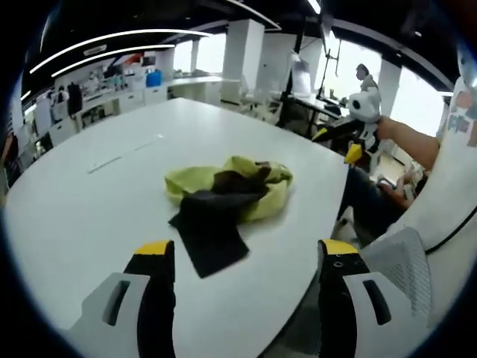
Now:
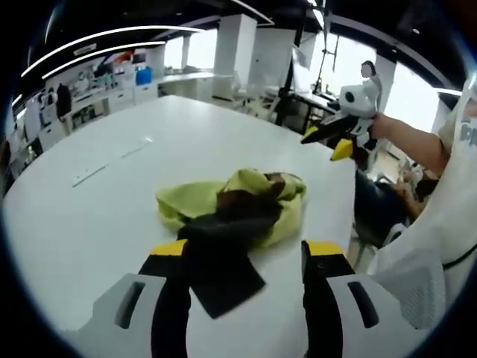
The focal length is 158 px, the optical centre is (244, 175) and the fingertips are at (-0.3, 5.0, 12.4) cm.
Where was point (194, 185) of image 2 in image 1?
[197, 168]
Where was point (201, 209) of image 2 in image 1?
[200, 186]
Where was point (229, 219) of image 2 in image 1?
[222, 193]
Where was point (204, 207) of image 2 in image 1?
[203, 185]
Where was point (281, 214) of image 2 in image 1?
[266, 194]
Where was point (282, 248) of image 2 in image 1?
[268, 224]
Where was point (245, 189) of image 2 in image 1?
[237, 171]
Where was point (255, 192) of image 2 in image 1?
[245, 175]
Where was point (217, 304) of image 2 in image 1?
[205, 266]
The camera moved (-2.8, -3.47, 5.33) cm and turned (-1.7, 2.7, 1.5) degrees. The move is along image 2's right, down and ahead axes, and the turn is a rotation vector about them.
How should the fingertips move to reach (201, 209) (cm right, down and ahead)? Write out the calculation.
Match in image 1: (200, 186)
Lens distortion: small
Without the rotation = (200, 186) rotated by (1.7, -2.7, -1.5) degrees = (192, 183)
Shift in y = 183 - 209 = -26 px
Pixels from centre = 183 - 175 = 8 px
Depth = (focal length · move down - pixels from centre · move ahead) / shift = (158 · (-3.47) - 8 · 5.33) / (-26) = (-548.26 - 42.64) / (-26) = -590.9 / (-26) = 22.7 cm
Right of the camera ≈ -6.5 cm
Down from the camera ≈ 5.2 cm
From the fingertips = (right, down, depth) - fingertips = (-6.5, 5.2, 22.7) - (-0.3, 5.0, 12.4) = (-6.2, 0.2, 10.3) cm
Would the fingertips close on that exact spot? no
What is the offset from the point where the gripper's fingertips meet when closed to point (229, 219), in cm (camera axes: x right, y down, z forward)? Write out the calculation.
Match in image 1: (222, 193)
Lens distortion: small
Without the rotation = (222, 193) rotated by (1.7, -2.7, -1.5) degrees = (215, 189)
Shift in y = 189 - 219 = -30 px
Pixels from centre = 189 - 175 = 14 px
Depth = (focal length · move down - pixels from centre · move ahead) / shift = (158 · (-3.47) - 14 · 5.33) / (-30) = (-548.26 - 74.62) / (-30) = -622.88 / (-30) = 20.8 cm
Right of the camera ≈ -2.0 cm
Down from the camera ≈ 6.0 cm
From the fingertips = (right, down, depth) - fingertips = (-2.0, 6.0, 20.8) - (-0.3, 5.0, 12.4) = (-1.7, 1.0, 8.4) cm
Would the fingertips close on that exact spot? no
